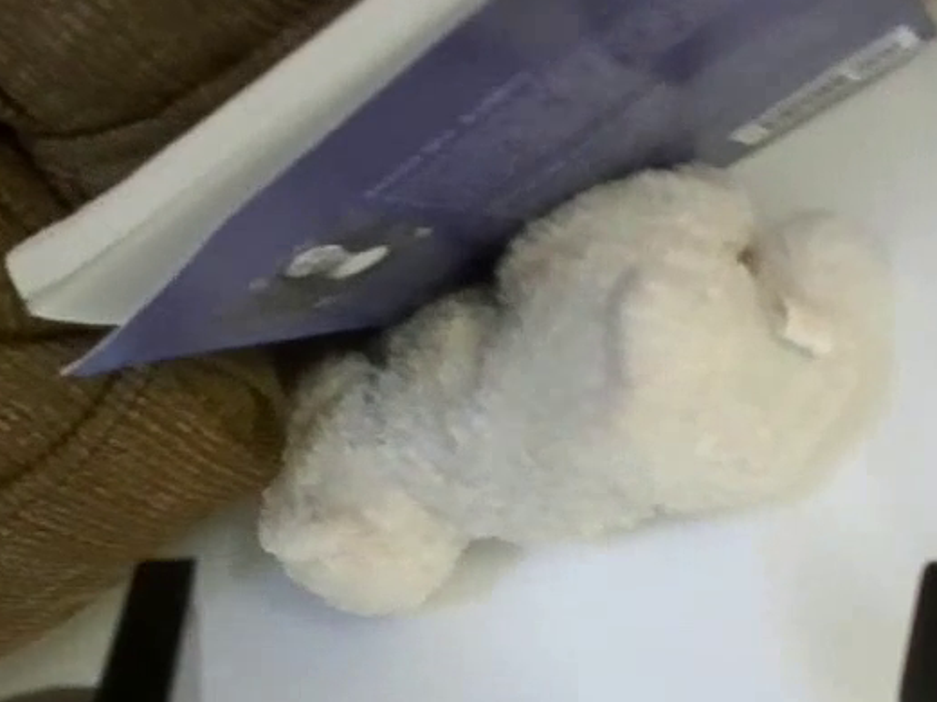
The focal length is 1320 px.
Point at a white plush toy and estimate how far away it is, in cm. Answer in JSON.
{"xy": [579, 371], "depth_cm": 31.3}
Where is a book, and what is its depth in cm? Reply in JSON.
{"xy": [579, 83], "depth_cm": 25.9}
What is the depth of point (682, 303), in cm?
30.8
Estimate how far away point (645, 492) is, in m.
0.329
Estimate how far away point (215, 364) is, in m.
0.338
